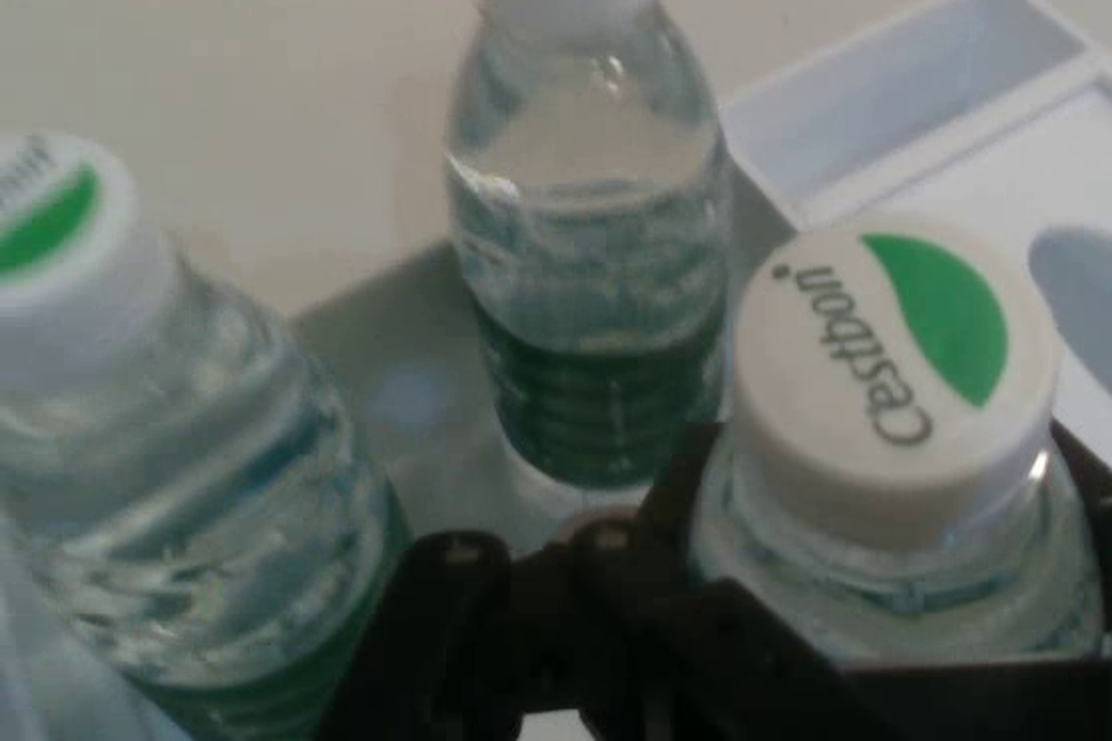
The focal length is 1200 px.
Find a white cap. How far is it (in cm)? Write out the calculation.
Location: (90, 271)
Opposite edges: (89, 144), (89, 375)
Span in the image = 375 - 144 = 231 px
Physical span ≈ 3.4 cm
Distance = focal length · physical span / span in the image = 1200 · 3.4 / 231 = 17.7 cm
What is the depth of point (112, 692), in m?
0.32
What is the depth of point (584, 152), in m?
0.23
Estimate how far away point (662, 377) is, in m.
0.27
